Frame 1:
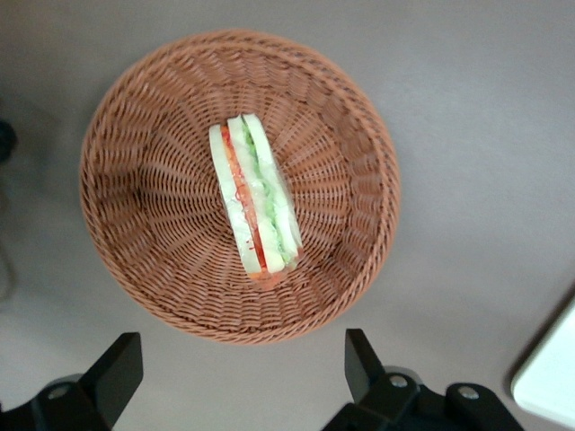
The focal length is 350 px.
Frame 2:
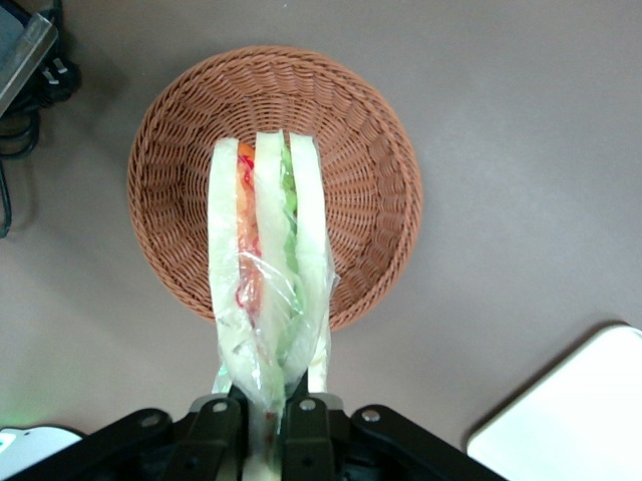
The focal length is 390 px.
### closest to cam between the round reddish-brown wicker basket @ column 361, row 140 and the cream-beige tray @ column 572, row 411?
the round reddish-brown wicker basket

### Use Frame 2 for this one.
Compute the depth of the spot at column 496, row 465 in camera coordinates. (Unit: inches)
about 20.5 inches

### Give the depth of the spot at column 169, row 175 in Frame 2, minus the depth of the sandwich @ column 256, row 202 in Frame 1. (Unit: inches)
5.6 inches

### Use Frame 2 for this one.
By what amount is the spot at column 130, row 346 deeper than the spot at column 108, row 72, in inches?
about 3.9 inches

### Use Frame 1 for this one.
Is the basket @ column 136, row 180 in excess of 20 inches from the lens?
no

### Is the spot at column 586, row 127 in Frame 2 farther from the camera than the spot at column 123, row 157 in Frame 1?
yes

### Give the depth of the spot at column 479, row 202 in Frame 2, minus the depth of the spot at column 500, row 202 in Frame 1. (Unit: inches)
2.2 inches

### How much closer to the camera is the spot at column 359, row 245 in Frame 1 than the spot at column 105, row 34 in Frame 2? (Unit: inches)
2.2 inches

